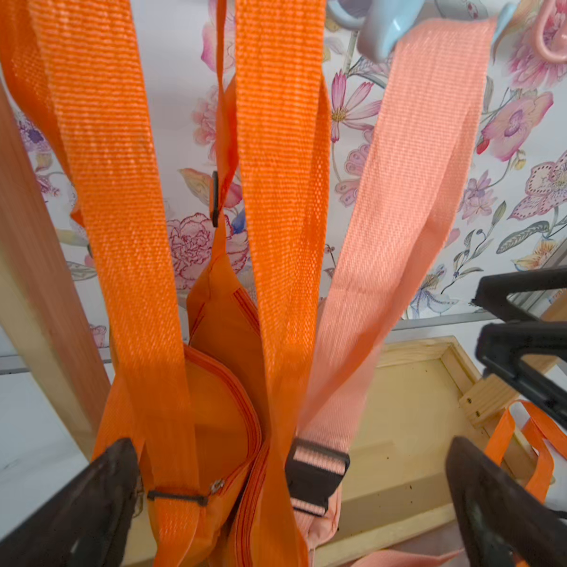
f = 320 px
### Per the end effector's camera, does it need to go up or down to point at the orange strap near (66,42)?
up

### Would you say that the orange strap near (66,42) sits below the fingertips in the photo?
no

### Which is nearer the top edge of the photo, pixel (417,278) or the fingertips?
pixel (417,278)

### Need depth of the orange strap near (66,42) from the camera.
about 0.08 m

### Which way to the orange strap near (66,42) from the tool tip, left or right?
left

